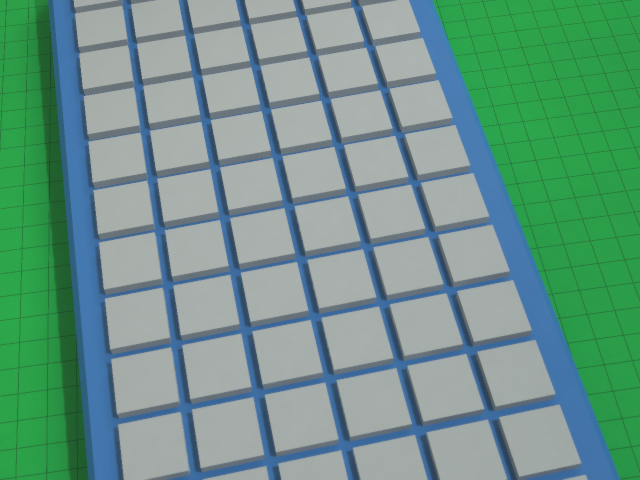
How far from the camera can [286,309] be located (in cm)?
27.2

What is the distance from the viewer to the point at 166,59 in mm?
325

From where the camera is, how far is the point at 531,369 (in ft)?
0.854

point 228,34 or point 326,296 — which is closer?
point 326,296

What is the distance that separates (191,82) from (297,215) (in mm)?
63

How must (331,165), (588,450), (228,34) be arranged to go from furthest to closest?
(228,34) > (331,165) > (588,450)

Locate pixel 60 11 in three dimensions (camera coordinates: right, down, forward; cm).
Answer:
(-8.9, -7.8, 34.3)

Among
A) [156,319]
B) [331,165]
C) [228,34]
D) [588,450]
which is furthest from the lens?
[228,34]

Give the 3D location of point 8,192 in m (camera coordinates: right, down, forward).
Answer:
(-0.099, -0.015, 0.318)

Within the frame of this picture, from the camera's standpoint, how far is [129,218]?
290mm

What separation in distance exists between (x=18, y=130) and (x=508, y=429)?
0.188 meters

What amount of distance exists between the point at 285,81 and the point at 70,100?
69 millimetres

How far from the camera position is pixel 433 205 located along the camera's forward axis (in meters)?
0.290

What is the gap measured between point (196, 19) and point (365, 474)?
0.548 feet

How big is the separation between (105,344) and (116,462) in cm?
3.4

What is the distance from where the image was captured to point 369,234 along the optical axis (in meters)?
0.285

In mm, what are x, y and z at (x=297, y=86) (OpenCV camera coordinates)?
(-7, -49, 317)

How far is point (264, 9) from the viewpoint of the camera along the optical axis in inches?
13.25

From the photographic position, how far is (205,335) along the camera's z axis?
0.890 ft

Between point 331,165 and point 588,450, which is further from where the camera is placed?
point 331,165

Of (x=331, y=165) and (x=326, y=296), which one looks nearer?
(x=326, y=296)

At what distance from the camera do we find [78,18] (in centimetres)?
33.6

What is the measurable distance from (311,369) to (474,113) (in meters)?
0.103
